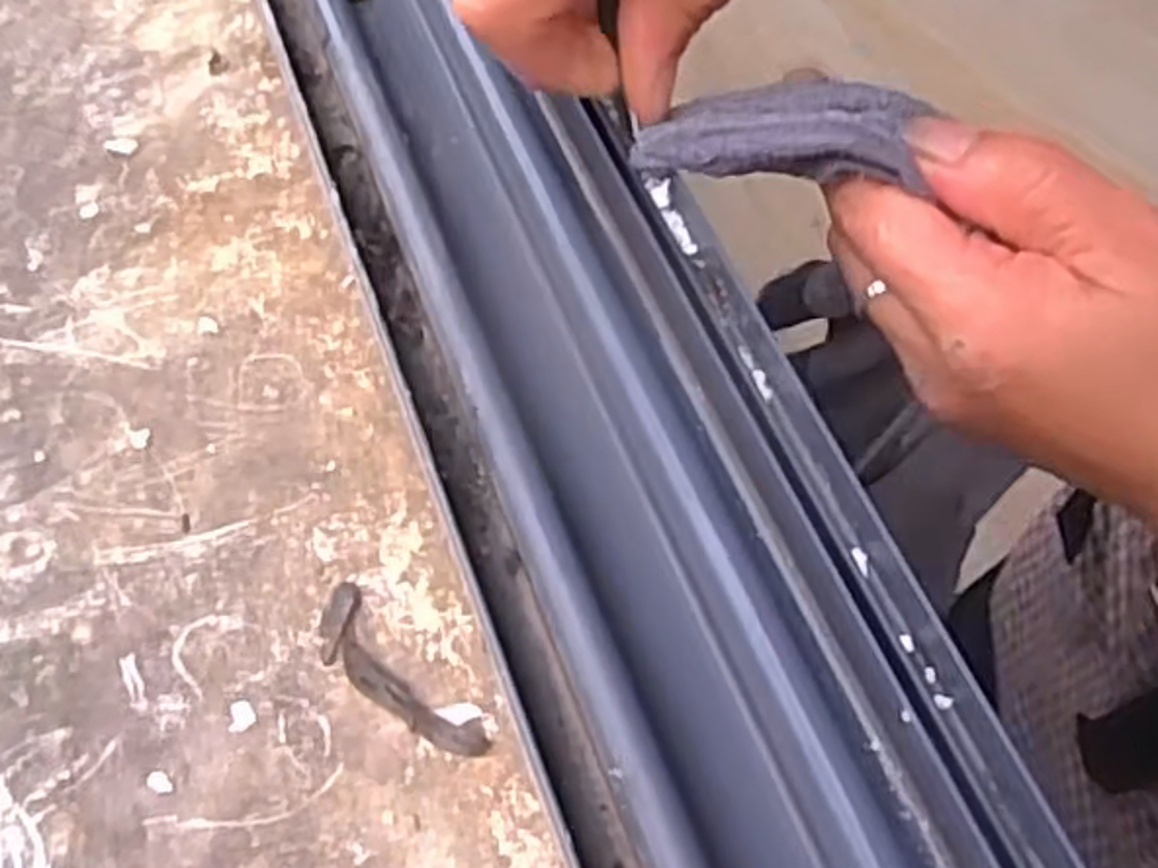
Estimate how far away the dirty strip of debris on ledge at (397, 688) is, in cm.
23.8
